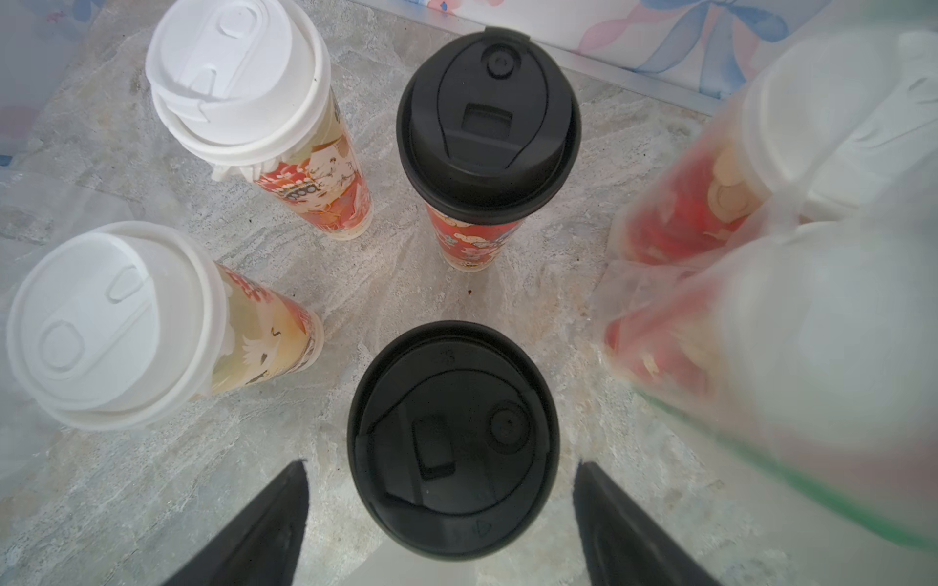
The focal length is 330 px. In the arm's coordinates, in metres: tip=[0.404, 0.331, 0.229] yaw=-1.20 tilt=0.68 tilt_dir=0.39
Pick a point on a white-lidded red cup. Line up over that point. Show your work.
White-lidded red cup: at (235, 80)
Where the gripper would land: (451, 453)
Gap right in the image ≈ -0.101 m
Gap up in the image ≈ 0.152 m
Image right, in the arm's axes = (cos(yaw), sin(yaw)) = (cos(-1.20), sin(-1.20)) = (0.362, -0.932)
Image up, in the arm's axes = (-sin(yaw), cos(yaw)) = (0.932, 0.362)
Move = gap right × image right + gap up × image up = -0.101 × (0.362, -0.932) + 0.152 × (0.932, 0.362) = (0.105, 0.149) m
Goal = tip + move = (0.404, 0.331) + (0.105, 0.149) = (0.509, 0.480) m
Distance to move = √(0.105² + 0.149²) = 0.182 m
Lined up before the move (within 0.02 m)? 0.182 ≥ 0.02, so no
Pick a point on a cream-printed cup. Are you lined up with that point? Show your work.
Cream-printed cup: at (117, 325)
Where the gripper would land: (451, 453)
Gap right in the image ≈ -0.138 m
Gap up in the image ≈ 0.045 m
Image right, in the arm's axes = (cos(yaw), sin(yaw)) = (cos(-1.20), sin(-1.20)) = (0.362, -0.932)
Image up, in the arm's axes = (-sin(yaw), cos(yaw)) = (0.932, 0.362)
Move = gap right × image right + gap up × image up = -0.138 × (0.362, -0.932) + 0.045 × (0.932, 0.362) = (-0.008, 0.145) m
Goal = tip + move = (0.404, 0.331) + (-0.008, 0.145) = (0.396, 0.476) m
Distance to move = √((-0.008)² + 0.145²) = 0.145 m
Lined up (within 0.02 m)? 0.145 ≥ 0.02, so no
